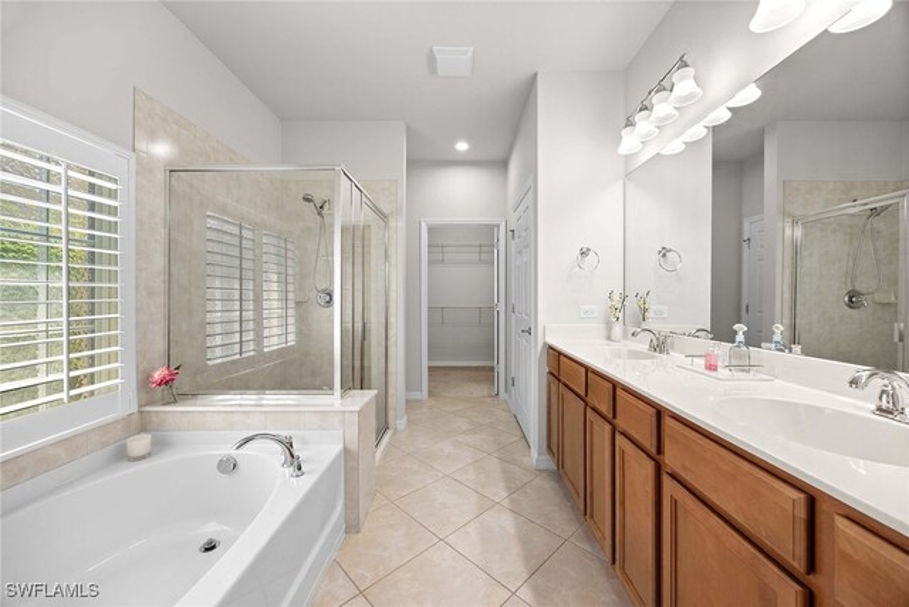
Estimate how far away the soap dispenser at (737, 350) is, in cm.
147.3
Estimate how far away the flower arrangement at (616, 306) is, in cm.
246.0
